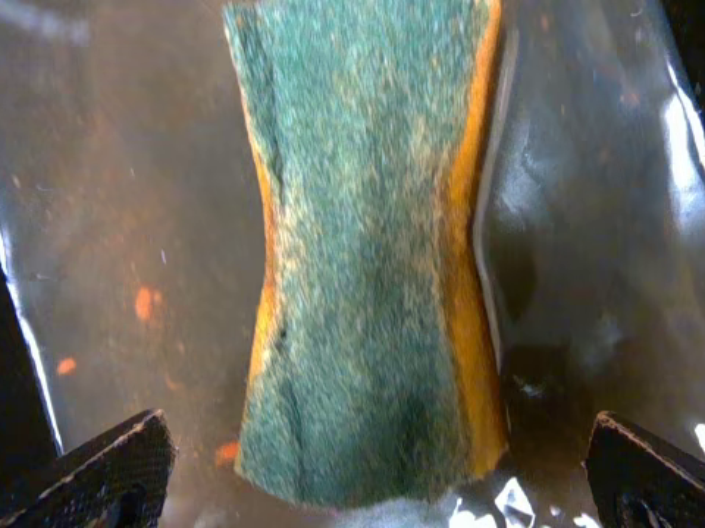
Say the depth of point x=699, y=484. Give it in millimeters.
62mm

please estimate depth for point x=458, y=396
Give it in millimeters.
99mm

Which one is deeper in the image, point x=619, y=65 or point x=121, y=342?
point x=121, y=342

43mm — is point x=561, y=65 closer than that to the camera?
no

